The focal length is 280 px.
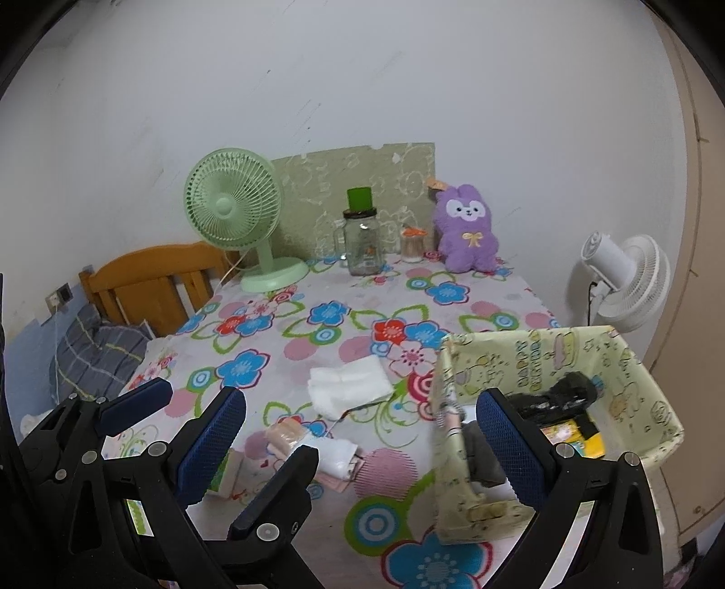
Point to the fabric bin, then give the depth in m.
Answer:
(535, 358), 0.222 m

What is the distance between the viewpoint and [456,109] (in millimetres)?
510

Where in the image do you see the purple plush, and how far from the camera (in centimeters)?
(467, 231), 54.2 centimeters

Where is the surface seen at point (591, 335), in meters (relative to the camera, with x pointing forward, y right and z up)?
(0.203, 0.227, -0.024)

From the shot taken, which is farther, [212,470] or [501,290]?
[501,290]

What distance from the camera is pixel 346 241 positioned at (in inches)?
22.45

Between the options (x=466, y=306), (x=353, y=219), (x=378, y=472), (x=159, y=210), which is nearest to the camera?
(x=378, y=472)

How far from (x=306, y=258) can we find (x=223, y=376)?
0.46 m

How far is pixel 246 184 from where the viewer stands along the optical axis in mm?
443

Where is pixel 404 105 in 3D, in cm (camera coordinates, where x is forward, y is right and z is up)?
(52.2, 10.5, 48.2)

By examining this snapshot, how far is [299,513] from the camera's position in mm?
81

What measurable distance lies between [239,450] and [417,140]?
2.261 feet

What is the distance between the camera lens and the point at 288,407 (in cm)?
30.6

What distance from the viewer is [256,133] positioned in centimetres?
57.7

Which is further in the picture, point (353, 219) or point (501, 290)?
point (353, 219)

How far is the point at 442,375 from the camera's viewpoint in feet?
0.65

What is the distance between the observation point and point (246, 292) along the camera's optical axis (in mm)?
602

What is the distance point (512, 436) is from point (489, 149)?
698 mm

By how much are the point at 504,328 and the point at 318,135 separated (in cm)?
58.6
